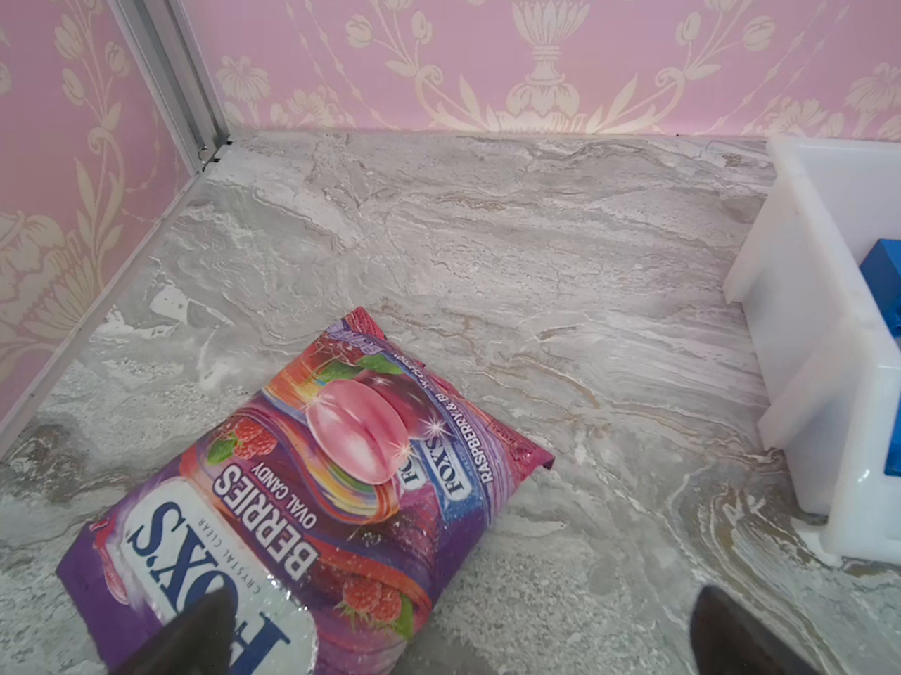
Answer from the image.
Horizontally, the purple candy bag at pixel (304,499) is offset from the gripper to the left.
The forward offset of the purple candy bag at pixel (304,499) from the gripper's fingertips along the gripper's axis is 7.2 cm.
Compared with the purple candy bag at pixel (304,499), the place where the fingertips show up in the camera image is lower.
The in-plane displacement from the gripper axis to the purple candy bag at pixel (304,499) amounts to 5.9 cm to the left and 4.1 cm down.
